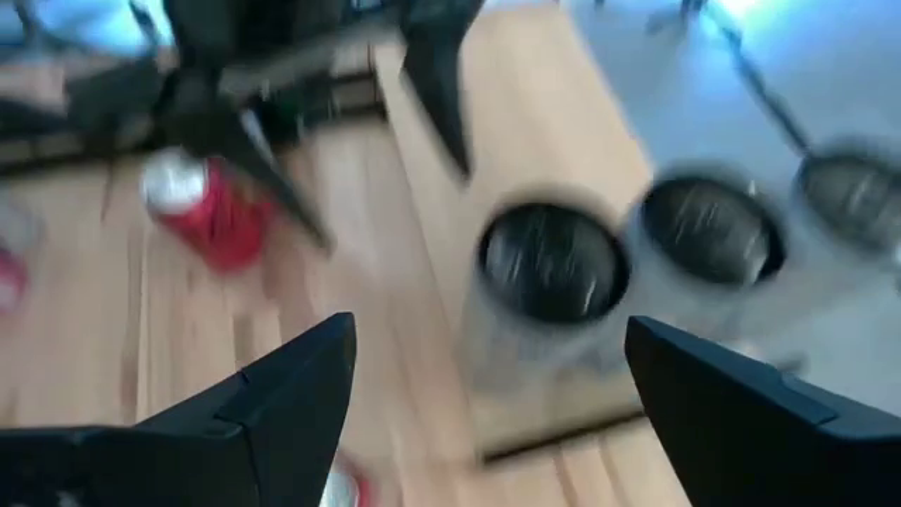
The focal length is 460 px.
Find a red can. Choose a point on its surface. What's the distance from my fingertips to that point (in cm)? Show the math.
Where the fingertips would meet: at (503, 331), depth ~ 10.9 cm
Red can: at (199, 204), depth ~ 37.7 cm
Forward = object depth - fingertip depth = 37.7 - 10.9 = 26.8 cm
Right of the fingertips ~ -22.7 cm
Down from the fingertips ~ -5.9 cm
Total distance = sqrt(forward**2 + right**2 + down**2) = sqrt(26.8**2 + (-22.7)**2 + (-5.9)**2) = 35.6 cm
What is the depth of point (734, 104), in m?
1.772
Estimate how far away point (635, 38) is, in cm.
191.8
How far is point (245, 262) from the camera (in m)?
0.466
